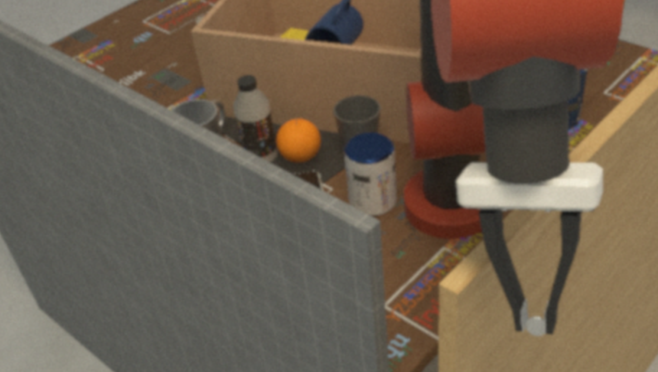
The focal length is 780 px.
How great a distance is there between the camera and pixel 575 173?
59.9cm

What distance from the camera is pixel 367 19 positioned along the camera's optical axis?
153.6 cm

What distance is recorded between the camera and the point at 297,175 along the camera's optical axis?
1270 millimetres

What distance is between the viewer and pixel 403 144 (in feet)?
4.340

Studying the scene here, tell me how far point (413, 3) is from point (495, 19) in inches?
38.58

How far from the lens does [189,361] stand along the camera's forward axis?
1343 millimetres

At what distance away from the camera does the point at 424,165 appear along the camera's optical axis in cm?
112.1

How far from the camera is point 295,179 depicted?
80.1 centimetres

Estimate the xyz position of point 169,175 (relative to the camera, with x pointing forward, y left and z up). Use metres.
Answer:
(0.970, 0.197, 0.013)

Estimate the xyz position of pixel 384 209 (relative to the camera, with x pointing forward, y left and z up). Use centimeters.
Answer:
(118.9, -8.5, -3.6)

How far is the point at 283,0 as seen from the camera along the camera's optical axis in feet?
5.168

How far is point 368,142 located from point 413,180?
0.099 m

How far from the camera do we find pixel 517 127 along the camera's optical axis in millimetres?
578

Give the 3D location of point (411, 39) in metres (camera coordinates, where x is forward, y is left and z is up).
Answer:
(1.531, -0.162, 0.285)
